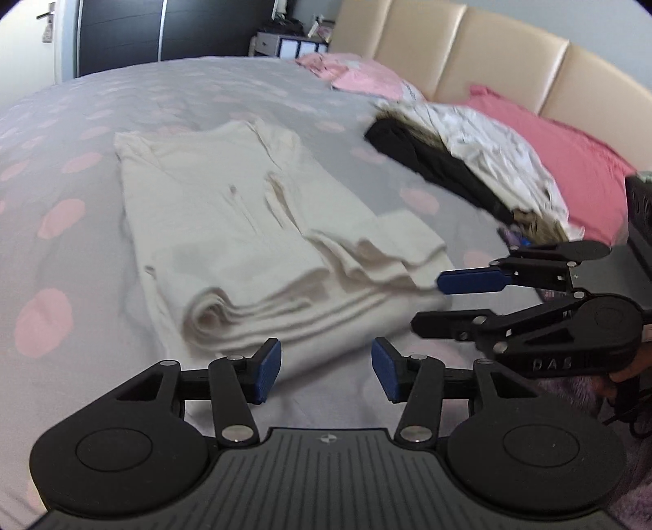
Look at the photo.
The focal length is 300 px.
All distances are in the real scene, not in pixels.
d(the spot at pixel (548,62), the spot at pixel (474,99)) ... 33 centimeters
3D distance between the spot at pixel (413,76) and the spot at pixel (194,104) ... 103 centimeters
the spot at pixel (498,341) depth value ... 14 centimeters
viewer distance to the spot at pixel (548,62) ... 63 centimeters
estimated 3D distance, the spot at pixel (314,110) to the spot at pixel (338,34) ... 128 centimeters
